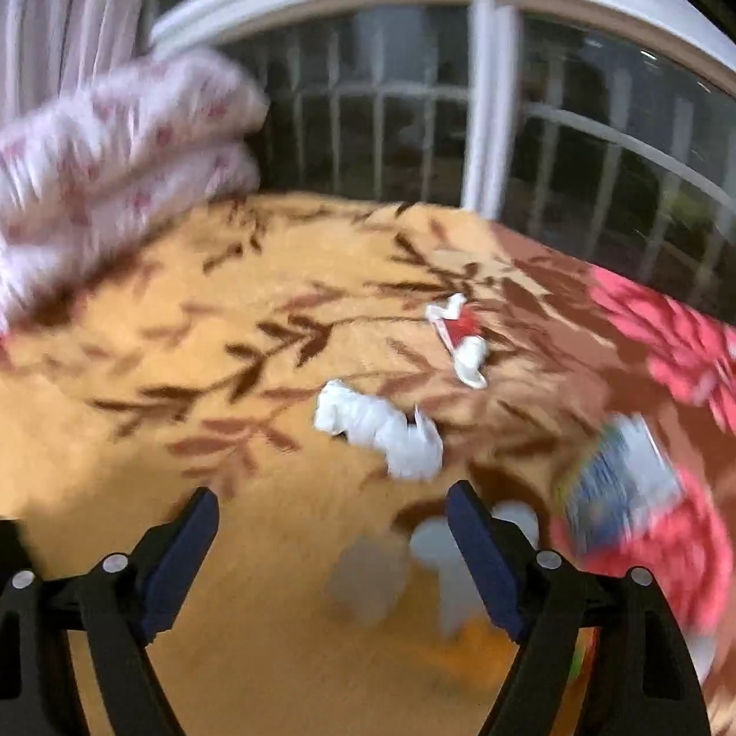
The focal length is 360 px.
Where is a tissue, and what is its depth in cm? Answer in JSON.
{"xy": [382, 429], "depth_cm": 21.7}
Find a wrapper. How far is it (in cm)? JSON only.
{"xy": [463, 339], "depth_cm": 25.7}
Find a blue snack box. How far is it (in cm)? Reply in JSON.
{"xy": [620, 472], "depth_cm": 13.7}
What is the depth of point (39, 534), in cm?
16.7
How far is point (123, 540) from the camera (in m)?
0.18
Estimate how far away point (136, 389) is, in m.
0.28
